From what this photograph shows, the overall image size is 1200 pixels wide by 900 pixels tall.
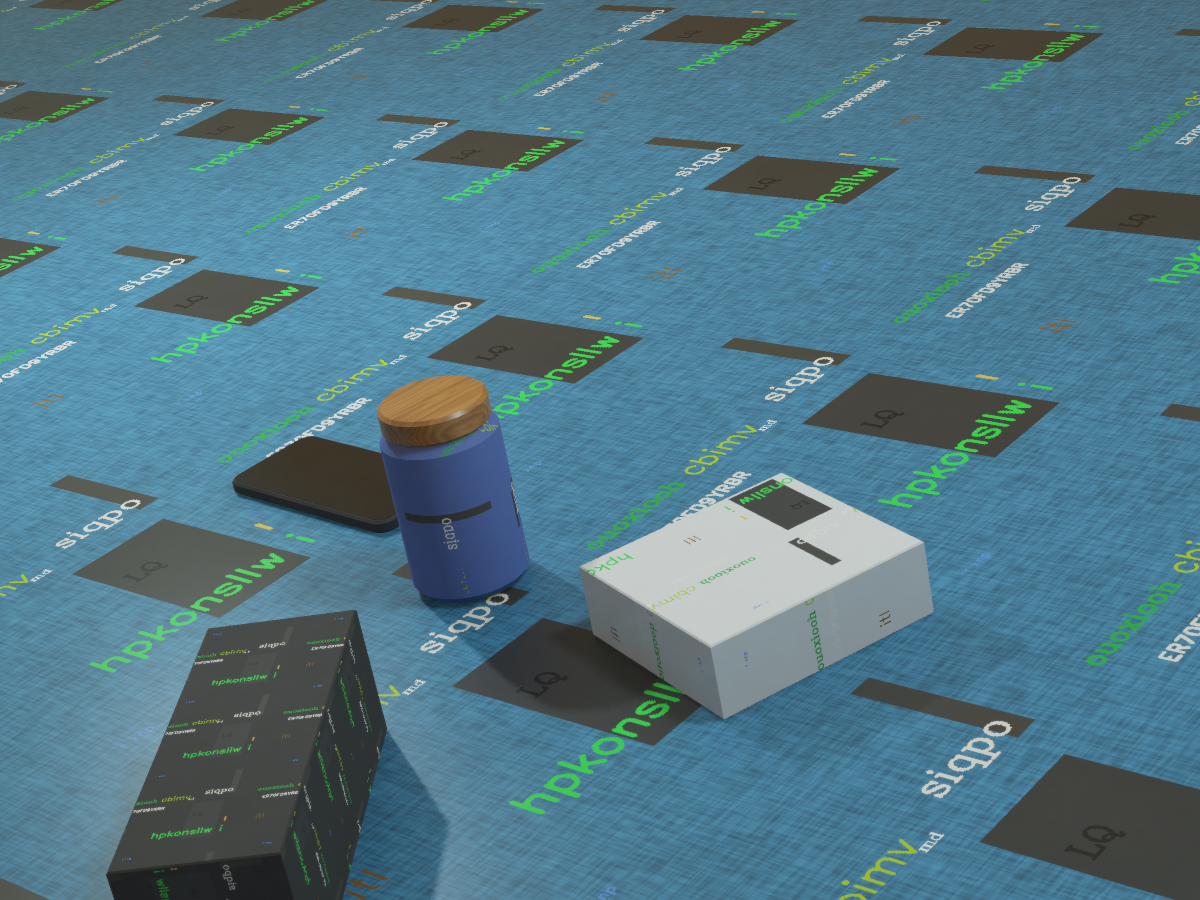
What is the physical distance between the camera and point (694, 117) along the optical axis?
77.45 inches

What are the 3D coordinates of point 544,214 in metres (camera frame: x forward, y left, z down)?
(1.820, 0.042, -0.180)

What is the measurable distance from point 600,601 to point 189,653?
24.1 cm

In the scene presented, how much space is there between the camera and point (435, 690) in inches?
47.50

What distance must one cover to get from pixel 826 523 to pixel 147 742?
362mm

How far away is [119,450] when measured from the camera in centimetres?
155.8

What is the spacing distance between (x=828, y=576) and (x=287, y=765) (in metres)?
0.28

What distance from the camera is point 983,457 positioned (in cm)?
132.7

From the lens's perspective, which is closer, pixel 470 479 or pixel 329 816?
pixel 329 816

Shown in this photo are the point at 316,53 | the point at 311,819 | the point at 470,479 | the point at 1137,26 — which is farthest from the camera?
the point at 316,53

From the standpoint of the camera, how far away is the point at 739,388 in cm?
146.9

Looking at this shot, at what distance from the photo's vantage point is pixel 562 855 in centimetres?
105.7

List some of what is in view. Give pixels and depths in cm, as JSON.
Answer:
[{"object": "jar", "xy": [452, 489], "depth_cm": 124.9}]

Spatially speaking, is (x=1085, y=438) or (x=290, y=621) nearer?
(x=290, y=621)

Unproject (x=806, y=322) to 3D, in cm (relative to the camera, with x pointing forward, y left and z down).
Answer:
(154.2, -13.4, -8.3)

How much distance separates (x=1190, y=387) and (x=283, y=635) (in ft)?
1.80

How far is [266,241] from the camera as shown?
1.88 m

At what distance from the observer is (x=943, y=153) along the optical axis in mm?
1781
